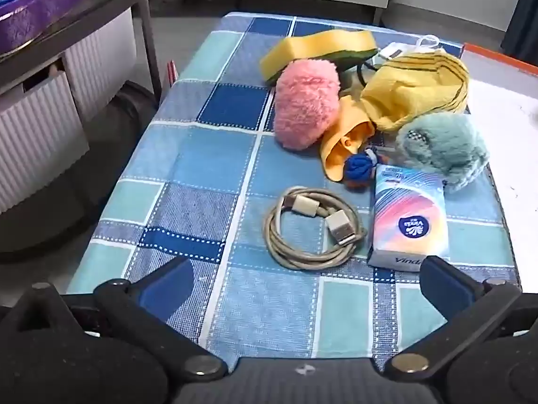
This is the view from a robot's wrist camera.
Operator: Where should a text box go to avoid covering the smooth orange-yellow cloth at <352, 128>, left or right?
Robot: left
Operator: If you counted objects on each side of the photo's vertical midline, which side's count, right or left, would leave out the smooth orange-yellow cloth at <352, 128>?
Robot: left
